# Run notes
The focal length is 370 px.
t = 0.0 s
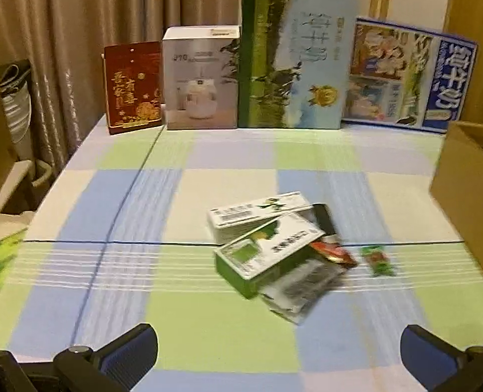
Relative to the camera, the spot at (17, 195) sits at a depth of 1.2 meters.
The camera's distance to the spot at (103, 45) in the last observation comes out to 1.5 meters.
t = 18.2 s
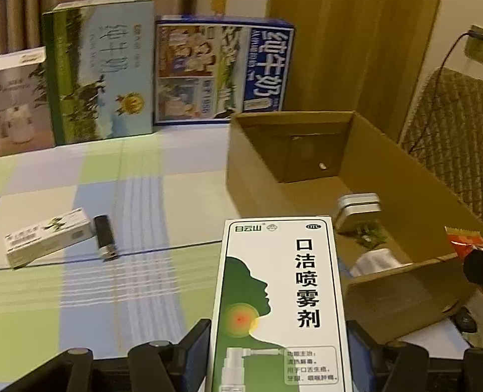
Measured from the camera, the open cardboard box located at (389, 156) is 0.5 meters away.
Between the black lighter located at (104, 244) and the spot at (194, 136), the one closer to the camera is the black lighter located at (104, 244).
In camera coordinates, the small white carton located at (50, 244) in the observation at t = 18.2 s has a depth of 0.4 meters.
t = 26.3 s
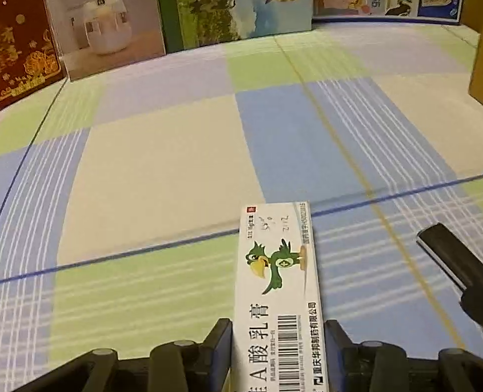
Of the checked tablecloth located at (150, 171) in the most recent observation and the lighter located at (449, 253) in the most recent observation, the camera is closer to the lighter.
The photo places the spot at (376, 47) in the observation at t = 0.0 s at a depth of 0.7 meters.
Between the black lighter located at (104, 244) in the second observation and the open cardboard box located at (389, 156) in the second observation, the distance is 0.4 meters.
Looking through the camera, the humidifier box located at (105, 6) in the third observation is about 0.4 meters away.
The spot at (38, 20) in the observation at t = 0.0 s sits 1.3 meters from the camera.
